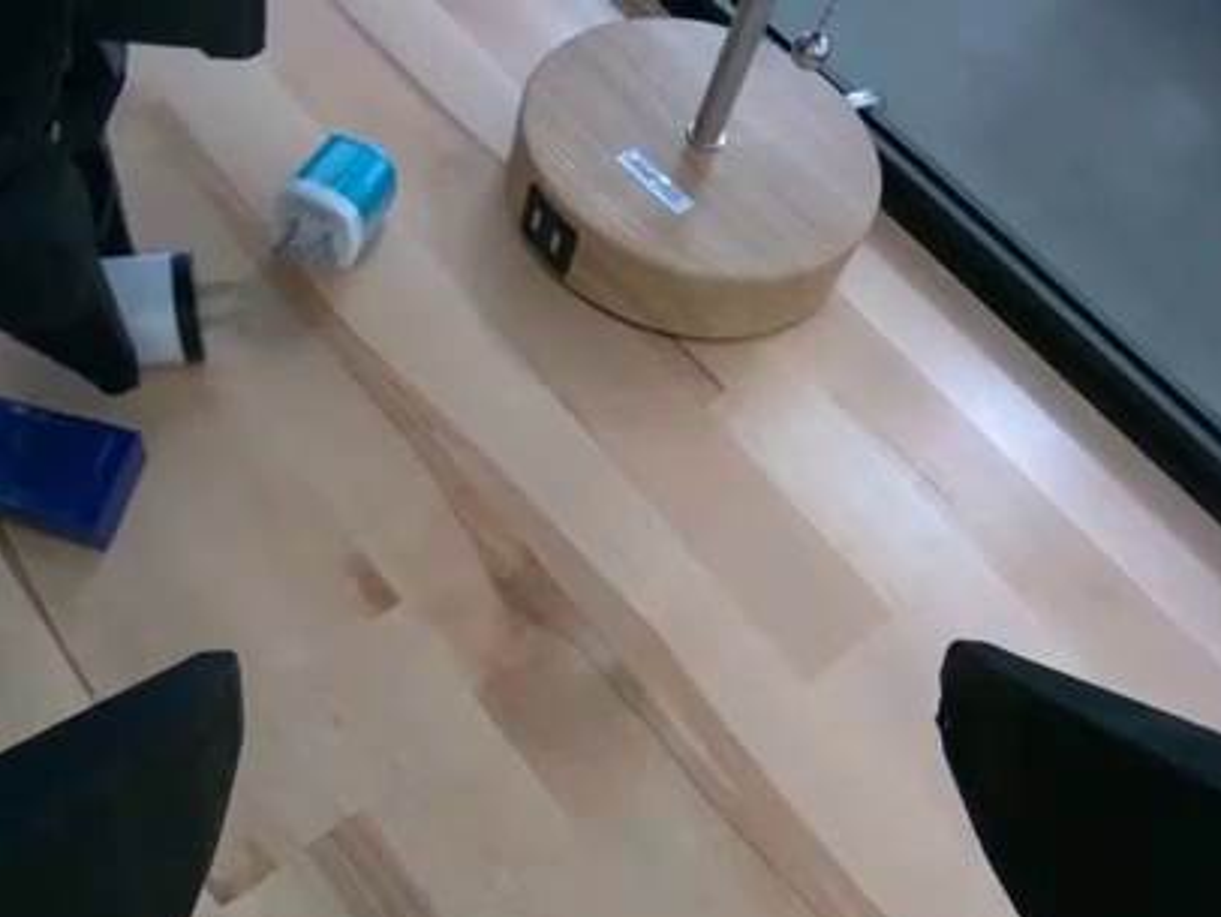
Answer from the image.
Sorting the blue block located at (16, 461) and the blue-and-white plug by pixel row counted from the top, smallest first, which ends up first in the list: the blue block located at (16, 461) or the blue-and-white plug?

The blue-and-white plug

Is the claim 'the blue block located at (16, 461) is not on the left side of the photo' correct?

No

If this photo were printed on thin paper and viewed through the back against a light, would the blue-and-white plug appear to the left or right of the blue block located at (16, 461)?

Left

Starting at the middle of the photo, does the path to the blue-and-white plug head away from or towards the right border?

Away from

